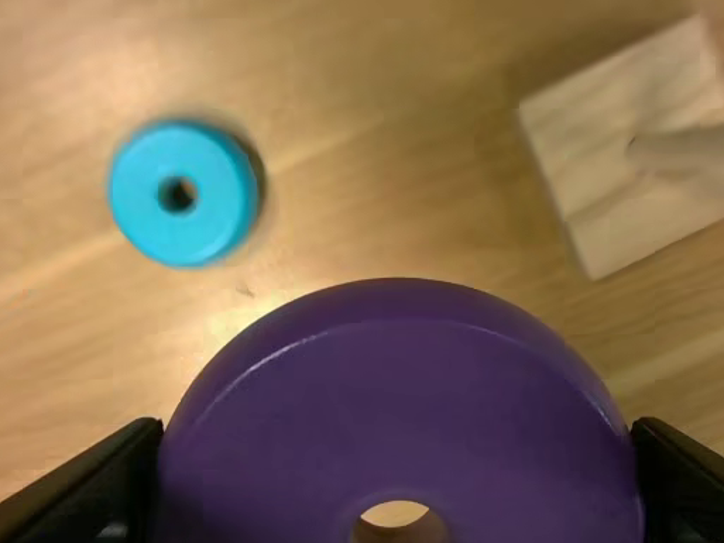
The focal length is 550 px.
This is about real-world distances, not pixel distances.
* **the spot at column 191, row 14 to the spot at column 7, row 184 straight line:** 11.2 cm
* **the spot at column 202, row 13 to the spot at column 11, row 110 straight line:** 9.5 cm
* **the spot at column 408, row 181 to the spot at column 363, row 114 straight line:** 3.6 cm
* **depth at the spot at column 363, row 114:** 24.5 cm
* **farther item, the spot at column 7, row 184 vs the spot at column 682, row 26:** the spot at column 7, row 184
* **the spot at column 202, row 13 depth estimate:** 23.9 cm
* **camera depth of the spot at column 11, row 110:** 24.7 cm
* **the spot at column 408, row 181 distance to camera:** 25.0 cm
